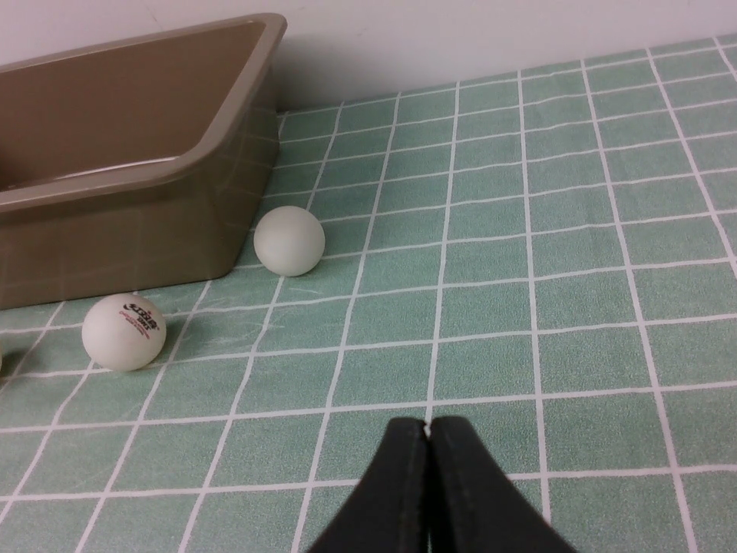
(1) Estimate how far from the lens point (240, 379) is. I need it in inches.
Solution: Looks like 13.7 in.
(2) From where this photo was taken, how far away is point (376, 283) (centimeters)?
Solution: 37.8 cm or so.
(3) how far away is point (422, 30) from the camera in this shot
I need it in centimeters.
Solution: 54.1 cm, roughly.
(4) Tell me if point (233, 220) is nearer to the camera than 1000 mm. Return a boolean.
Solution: True
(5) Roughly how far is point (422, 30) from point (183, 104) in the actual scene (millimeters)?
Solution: approx 193 mm
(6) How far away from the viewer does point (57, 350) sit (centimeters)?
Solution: Estimated at 40.6 cm.
